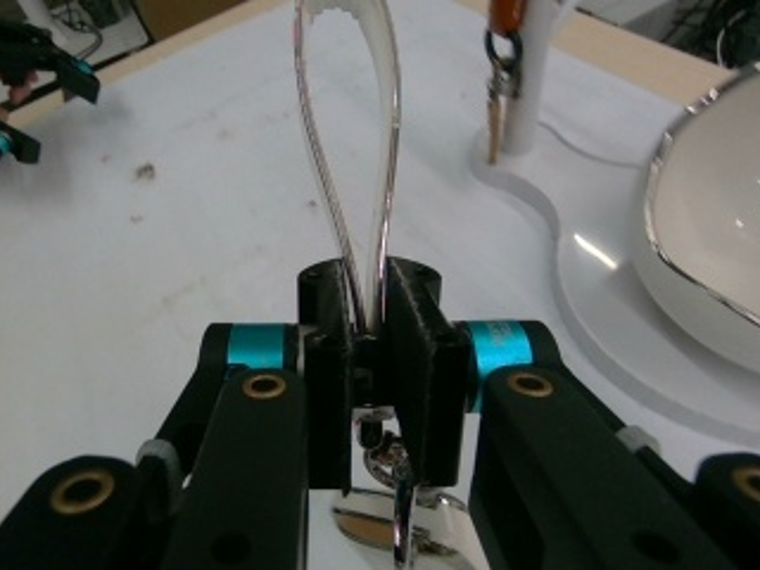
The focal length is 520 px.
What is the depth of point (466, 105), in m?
0.392
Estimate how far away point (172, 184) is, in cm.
40.8
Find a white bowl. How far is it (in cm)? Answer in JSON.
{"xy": [725, 226], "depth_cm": 25.6}
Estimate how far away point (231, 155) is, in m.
0.415
